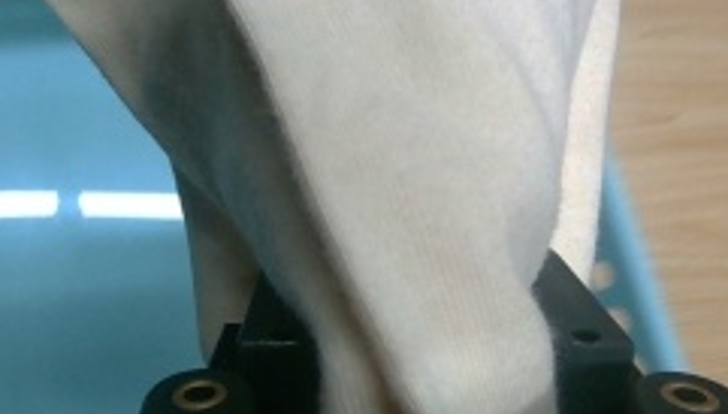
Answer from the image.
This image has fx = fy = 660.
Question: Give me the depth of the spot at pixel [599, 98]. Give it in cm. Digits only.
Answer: 12.6

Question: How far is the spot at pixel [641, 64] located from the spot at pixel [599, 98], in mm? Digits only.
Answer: 257

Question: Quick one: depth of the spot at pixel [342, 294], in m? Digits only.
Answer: 0.071

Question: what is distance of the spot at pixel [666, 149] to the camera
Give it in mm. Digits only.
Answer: 341

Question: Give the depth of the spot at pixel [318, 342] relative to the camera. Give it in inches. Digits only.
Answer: 2.9

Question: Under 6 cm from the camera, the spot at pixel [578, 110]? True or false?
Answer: False

